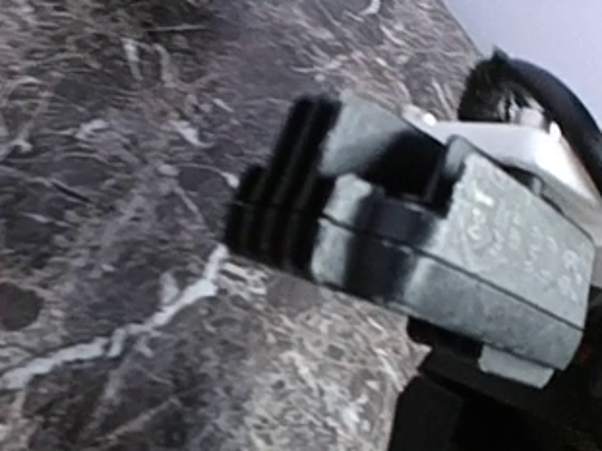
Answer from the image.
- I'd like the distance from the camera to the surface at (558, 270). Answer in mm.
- 91 mm
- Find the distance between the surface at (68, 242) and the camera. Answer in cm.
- 21.4 cm
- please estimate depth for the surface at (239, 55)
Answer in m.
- 0.326 m
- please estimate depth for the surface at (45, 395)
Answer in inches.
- 7.3 in
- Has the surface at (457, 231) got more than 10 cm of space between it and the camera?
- no
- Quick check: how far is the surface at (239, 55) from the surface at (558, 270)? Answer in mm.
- 261 mm
